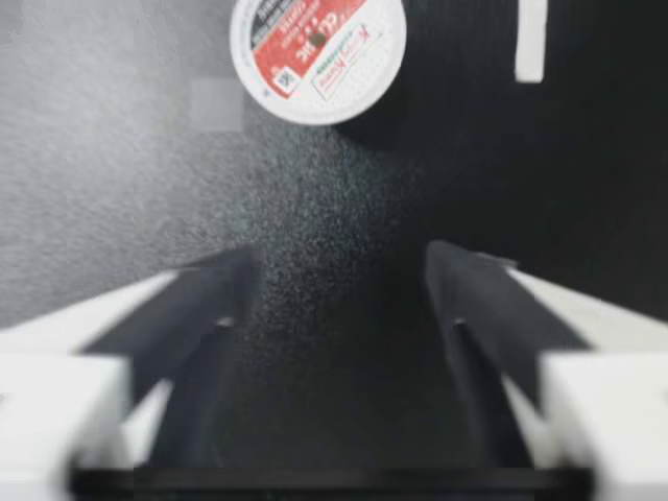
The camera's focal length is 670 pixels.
Does the spot at pixel 335,98 appear deeper in the image than the spot at pixel 54,62? (Y/N)
N
How far into the scene is the capsule located at 318,53, counting from the camera (cm)?
approx. 19 cm
Please tell me the depth of the spot at pixel 373,328 as seen from the camera. Use cm.
approx. 23 cm
Which of the spot at pixel 556,364 and the spot at pixel 147,270 is at the greater distance from the camera?
the spot at pixel 147,270
Is the gap between the camera and the spot at pixel 435,63 smaller than 40 cm? (Y/N)
Y
what is distance of the spot at pixel 272,137 to the camera
Use cm.
approx. 23 cm
How far is the spot at pixel 54,62 located from the spot at pixel 373,328 (cm)?
approx. 14 cm
